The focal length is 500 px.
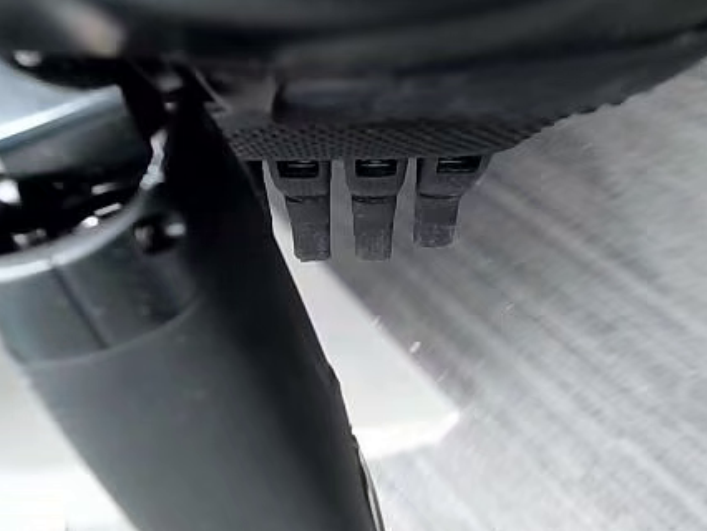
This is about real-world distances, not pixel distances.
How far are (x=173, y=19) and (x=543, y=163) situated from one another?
0.644 meters

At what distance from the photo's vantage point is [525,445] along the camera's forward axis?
58.8cm

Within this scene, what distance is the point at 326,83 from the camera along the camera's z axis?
55mm

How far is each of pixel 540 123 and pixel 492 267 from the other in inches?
23.06

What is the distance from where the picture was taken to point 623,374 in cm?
54.5

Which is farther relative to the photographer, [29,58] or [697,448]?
[697,448]

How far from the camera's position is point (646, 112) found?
0.577 m

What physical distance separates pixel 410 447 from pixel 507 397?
15.1cm

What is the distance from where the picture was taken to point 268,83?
5.6 centimetres

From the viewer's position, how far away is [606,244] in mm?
575

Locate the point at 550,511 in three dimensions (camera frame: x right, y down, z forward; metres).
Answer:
(0.224, 0.282, 0.563)

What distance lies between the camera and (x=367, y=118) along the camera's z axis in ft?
0.231

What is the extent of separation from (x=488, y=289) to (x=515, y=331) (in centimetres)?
6.1

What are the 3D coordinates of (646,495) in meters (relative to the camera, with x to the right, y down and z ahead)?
(0.303, 0.239, 0.516)

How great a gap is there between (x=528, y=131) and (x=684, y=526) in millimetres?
583

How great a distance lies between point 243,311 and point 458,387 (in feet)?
2.059

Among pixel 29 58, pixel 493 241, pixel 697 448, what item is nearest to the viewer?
pixel 29 58

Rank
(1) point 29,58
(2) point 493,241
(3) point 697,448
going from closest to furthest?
1. (1) point 29,58
2. (3) point 697,448
3. (2) point 493,241

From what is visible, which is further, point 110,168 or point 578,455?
point 578,455

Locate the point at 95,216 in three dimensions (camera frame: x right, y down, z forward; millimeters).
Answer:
(-26, -5, 50)

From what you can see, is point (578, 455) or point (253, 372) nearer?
point (253, 372)

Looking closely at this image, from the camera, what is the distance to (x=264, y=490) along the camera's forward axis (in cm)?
5.8

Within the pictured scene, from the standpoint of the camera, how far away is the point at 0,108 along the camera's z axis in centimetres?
4.8
